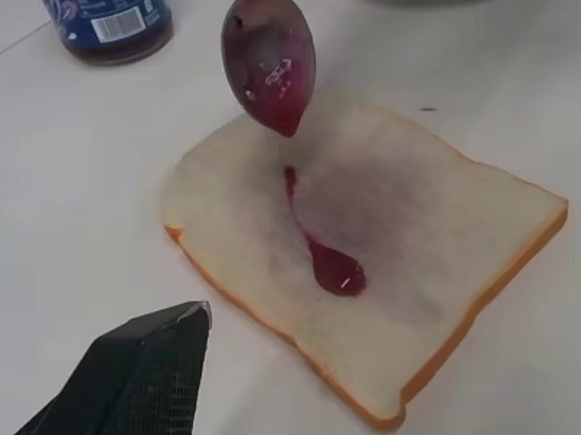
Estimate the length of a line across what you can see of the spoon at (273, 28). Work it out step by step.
True size ≈ 2.6 cm
Endpoints: (222, 28), (309, 28)
Size in the image = 309 − 222 = 87 px
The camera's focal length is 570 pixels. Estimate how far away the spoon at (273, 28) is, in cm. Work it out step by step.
Distance = focal length × true size / size in the image = 570 × 2.6 / 87 = 17.0 cm
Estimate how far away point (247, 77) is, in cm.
17.3
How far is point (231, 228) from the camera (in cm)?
21.5
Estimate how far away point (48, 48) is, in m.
0.31
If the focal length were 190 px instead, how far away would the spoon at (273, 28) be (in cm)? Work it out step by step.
Distance = focal length × true size / size in the image = 190 × 2.6 / 87 = 5.7 cm
